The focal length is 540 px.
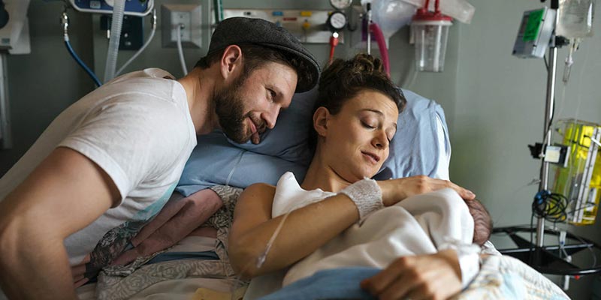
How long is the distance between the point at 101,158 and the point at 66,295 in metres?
0.31

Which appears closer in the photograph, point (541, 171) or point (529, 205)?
point (541, 171)

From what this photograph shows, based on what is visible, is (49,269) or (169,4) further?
(169,4)

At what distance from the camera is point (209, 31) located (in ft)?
7.66

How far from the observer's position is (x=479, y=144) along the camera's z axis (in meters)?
2.65

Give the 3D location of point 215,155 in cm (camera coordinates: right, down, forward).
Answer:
(-28, 2, 179)

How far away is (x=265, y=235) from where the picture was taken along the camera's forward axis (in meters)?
1.19

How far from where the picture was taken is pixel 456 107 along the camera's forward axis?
2.60 m

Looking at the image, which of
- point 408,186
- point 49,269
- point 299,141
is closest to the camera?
point 49,269

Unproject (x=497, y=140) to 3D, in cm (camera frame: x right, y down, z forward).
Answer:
(98, -5, 268)

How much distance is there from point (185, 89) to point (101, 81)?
879 mm

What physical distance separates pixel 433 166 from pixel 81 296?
1162 millimetres

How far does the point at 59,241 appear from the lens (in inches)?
42.9

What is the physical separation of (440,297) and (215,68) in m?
1.02

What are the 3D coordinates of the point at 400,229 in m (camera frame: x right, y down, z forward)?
(0.20, 0.16, 1.08)

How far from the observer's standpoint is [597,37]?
2656 mm

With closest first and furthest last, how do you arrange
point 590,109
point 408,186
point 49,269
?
point 49,269, point 408,186, point 590,109

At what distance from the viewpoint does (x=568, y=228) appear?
111 inches

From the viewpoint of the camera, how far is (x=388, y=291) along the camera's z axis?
3.06ft

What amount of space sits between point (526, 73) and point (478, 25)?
348 mm

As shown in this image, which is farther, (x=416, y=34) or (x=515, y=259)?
(x=416, y=34)

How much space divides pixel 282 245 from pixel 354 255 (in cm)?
18

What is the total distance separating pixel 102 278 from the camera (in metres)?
1.51
